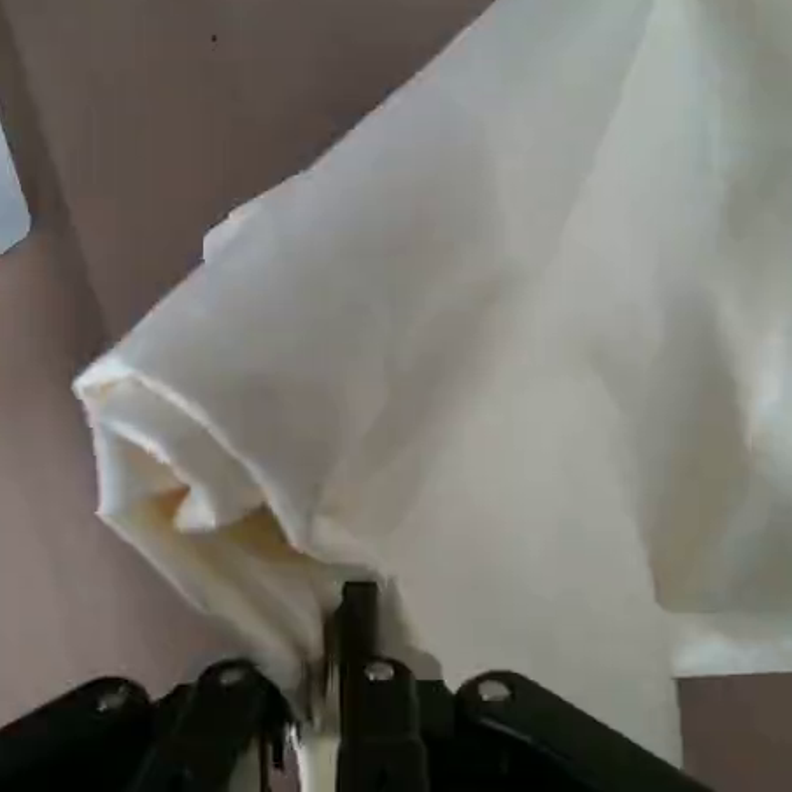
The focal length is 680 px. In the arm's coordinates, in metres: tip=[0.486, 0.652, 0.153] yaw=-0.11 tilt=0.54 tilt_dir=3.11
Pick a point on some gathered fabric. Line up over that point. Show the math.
Gathered fabric: pixel (326, 458)
Spot straight below the gripper: (521, 459)
Error right in the picture ≈ 0.011 m, ignoring height (the point only appears left of the landing spot because of the viewpoint)
Error up in the picture ≈ 0.043 m
Picture right, in the arm's axes = (cos(yaw), sin(yaw)) = (cos(-0.11), sin(-0.11)) = (0.994, -0.110)
Picture up, in the arm's axes = (-sin(yaw), cos(yaw)) = (0.110, 0.994)
Move = error right × picture right + error up × picture up = 0.011 × (0.994, -0.110) + 0.043 × (0.110, 0.994) = (0.016, 0.042) m
Target = tip + move = (0.486, 0.652) + (0.016, 0.042) = (0.502, 0.694) m
Length of the move = √(0.016² + 0.042²) = 0.045 m
Lined up before moving (within 0.02 m)? 0.045 ≥ 0.02, so no
